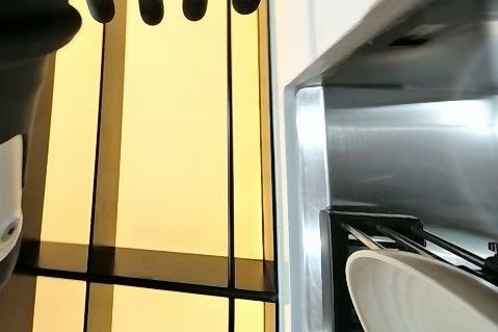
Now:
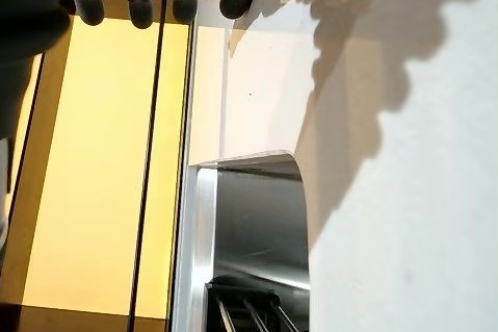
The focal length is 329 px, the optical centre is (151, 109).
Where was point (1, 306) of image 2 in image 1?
[97, 248]
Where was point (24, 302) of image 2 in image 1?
[117, 244]
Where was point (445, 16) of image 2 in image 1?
out of view
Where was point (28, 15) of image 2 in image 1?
on the gripper
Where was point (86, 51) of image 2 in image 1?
out of view
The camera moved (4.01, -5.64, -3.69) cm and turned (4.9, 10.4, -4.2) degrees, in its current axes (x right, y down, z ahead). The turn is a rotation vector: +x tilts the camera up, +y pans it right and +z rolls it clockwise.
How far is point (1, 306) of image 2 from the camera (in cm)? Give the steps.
Same point in image 1: (97, 248)
Lens distortion: small
Corrected for the turn = (97, 248) rotated by (-4.9, -10.4, 4.2) degrees = (17, 284)
Disparity in y = 284 - 306 = -22 px
Pixels from centre = 284 - 109 = 175 px
Depth = (focal length × move down - pixels from centre × move ahead) / disparity = (329 × (-5.64) - 175 × (-3.69)) / (-22) = (-1855.56 - (-645.75)) / (-22) = -1209.81 / (-22) = 55.0 cm
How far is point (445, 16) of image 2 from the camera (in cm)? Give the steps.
Same point in image 1: out of view, so can't triangulate
Depth ≈ 3.9 cm
